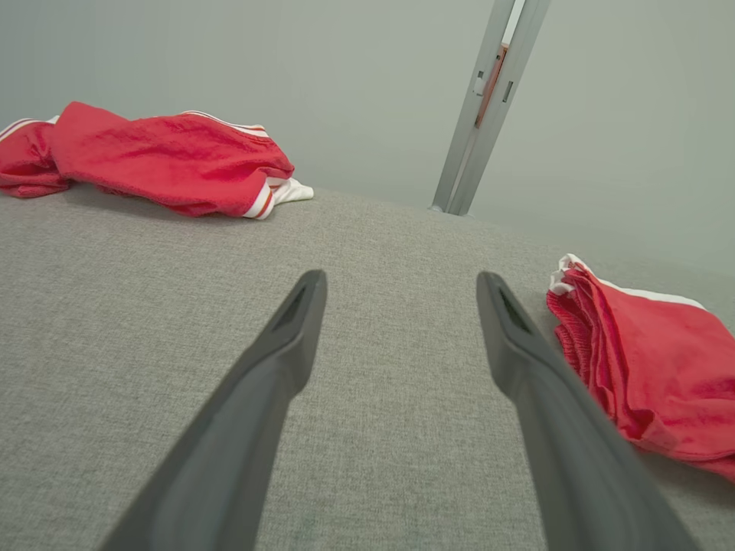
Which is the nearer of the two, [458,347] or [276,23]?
[458,347]

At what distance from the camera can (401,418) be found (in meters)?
0.207

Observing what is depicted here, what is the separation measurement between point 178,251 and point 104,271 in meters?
0.048

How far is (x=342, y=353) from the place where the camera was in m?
0.235

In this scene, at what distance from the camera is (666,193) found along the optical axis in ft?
2.348

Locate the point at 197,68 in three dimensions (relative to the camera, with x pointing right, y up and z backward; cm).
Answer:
(-29.0, 35.5, -63.7)

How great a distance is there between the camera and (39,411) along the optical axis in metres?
0.181

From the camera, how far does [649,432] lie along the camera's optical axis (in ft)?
0.582

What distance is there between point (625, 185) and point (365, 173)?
524 mm

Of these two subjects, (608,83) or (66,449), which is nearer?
(66,449)

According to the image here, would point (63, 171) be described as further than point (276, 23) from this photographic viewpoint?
No

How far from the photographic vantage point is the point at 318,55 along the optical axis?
0.617m

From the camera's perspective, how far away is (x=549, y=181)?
71.6 centimetres

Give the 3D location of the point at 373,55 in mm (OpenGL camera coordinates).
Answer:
(10, 370, -612)

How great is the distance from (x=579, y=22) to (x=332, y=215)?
0.541m

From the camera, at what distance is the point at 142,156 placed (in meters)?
0.325

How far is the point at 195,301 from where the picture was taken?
24.8 cm

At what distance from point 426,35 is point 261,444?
683 millimetres

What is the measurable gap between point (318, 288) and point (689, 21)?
812 mm

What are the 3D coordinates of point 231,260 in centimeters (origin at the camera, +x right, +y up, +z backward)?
(-10.1, 1.2, -28.6)

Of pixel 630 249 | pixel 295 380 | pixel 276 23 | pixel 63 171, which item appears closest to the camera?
pixel 295 380

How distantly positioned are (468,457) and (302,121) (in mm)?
638

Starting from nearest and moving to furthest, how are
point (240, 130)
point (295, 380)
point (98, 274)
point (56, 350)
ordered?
point (295, 380) < point (56, 350) < point (98, 274) < point (240, 130)
